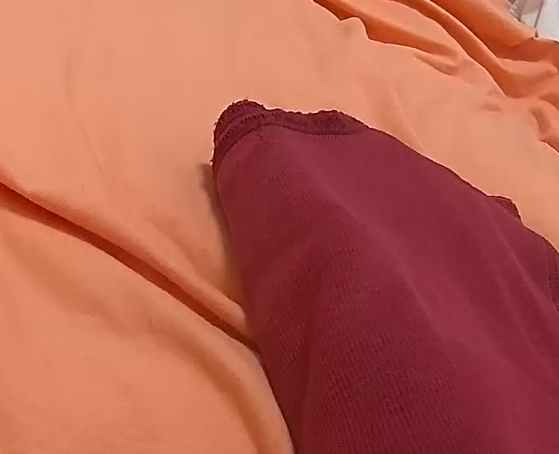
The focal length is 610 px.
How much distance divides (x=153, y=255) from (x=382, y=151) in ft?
0.332

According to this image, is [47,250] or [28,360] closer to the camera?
[28,360]

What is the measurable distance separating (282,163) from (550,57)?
58.5 cm

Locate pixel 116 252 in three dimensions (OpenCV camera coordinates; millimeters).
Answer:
(-55, 7, 201)

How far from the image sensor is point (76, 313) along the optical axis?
0.569 ft

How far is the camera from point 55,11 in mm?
320

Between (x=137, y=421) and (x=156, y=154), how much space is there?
5.01 inches

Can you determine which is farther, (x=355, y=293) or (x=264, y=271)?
(x=264, y=271)

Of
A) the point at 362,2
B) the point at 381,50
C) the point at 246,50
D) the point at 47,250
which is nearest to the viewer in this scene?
the point at 47,250

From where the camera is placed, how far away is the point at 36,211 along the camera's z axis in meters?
0.198

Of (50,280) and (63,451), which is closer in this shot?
(63,451)

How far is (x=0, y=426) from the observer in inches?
5.27

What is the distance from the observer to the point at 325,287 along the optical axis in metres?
0.177

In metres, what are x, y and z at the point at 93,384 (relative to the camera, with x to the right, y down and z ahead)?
(-0.051, 0.041, 0.157)

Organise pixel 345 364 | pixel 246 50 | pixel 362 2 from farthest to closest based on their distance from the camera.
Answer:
pixel 362 2 > pixel 246 50 > pixel 345 364

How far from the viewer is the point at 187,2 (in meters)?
0.420

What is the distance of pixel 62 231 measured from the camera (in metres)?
0.196

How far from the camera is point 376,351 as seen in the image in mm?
158

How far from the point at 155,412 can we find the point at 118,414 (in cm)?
1.1

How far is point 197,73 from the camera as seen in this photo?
33.0cm

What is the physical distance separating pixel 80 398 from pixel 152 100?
170mm

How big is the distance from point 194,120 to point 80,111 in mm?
58

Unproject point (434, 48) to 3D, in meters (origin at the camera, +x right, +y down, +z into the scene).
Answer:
(0.160, -0.198, 0.623)
